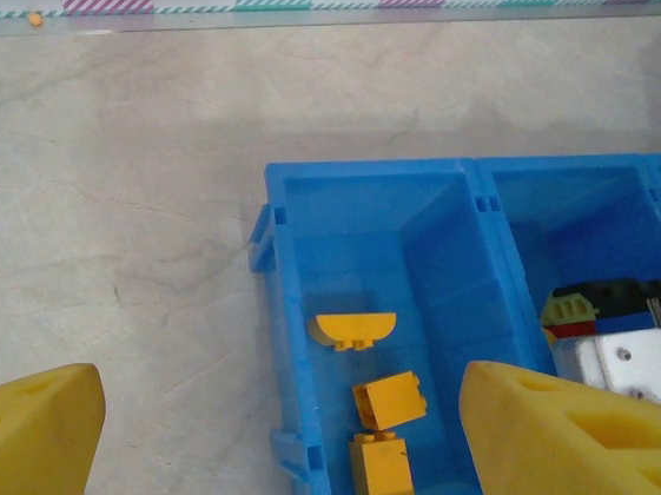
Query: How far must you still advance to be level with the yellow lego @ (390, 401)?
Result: 169 mm
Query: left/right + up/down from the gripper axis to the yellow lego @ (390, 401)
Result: right 81 mm, then down 193 mm
